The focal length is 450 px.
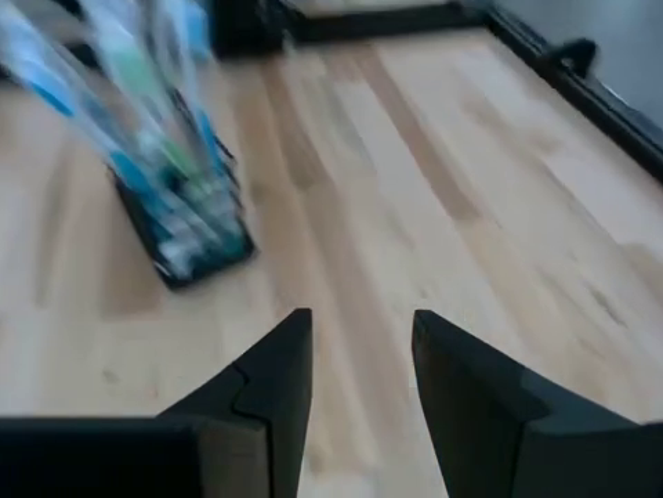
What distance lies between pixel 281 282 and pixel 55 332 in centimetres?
17.3

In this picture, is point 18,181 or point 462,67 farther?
point 462,67

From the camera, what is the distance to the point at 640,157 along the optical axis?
18.63 inches

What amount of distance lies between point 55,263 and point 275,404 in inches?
15.05

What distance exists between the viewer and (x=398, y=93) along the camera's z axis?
0.556 m

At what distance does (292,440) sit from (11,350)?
334mm

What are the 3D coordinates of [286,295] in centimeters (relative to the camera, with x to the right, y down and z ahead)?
(-3.6, 3.7, 35.7)

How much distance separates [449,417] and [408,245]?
1.047 ft

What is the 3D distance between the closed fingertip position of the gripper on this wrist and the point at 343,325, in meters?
0.234

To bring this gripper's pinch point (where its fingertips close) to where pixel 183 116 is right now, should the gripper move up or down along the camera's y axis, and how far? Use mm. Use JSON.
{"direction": "up", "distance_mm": 107}

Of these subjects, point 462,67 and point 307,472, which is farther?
point 462,67

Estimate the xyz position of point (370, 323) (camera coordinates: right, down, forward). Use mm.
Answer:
(30, 56, 342)

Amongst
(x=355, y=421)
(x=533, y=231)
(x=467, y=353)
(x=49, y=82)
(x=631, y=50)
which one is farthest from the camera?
(x=631, y=50)

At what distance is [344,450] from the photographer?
28.1 centimetres

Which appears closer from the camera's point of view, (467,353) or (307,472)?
(467,353)

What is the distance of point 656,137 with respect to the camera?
479mm

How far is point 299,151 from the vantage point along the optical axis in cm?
47.7

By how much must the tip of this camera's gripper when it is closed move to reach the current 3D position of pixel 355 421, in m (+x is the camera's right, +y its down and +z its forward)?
(0.008, 0.094, 0.184)

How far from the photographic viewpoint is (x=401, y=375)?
31.5 centimetres

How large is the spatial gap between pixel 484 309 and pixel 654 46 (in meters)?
3.091

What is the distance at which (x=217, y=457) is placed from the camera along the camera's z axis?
4.0 cm

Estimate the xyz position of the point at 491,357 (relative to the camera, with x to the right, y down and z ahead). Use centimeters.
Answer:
(2.8, 1.9, 7.8)

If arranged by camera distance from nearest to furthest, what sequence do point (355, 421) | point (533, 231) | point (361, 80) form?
1. point (355, 421)
2. point (533, 231)
3. point (361, 80)

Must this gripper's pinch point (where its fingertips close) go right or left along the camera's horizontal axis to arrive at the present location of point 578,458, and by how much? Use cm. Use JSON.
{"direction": "right", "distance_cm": 1.8}

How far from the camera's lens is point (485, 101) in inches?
21.53

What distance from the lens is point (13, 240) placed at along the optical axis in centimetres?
38.7

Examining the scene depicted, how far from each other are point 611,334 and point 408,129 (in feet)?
0.942
